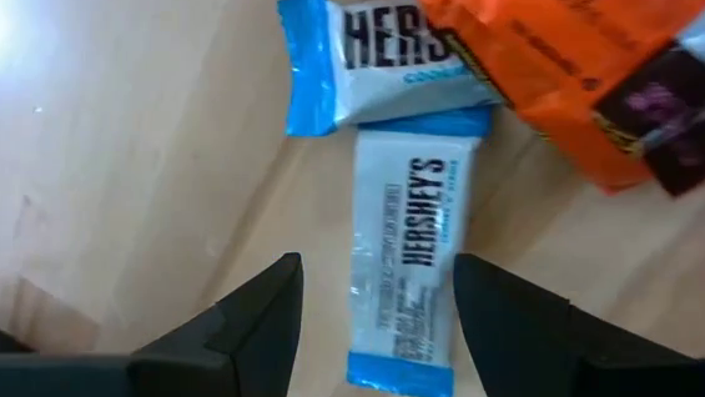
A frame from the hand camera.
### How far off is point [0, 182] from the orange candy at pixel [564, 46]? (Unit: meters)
0.181m

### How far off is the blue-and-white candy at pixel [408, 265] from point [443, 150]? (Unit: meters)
0.034m

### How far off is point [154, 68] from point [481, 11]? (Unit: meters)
0.092m

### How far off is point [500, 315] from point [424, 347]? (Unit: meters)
0.047m

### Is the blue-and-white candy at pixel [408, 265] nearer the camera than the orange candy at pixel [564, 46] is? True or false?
false

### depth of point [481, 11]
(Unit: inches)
3.0in

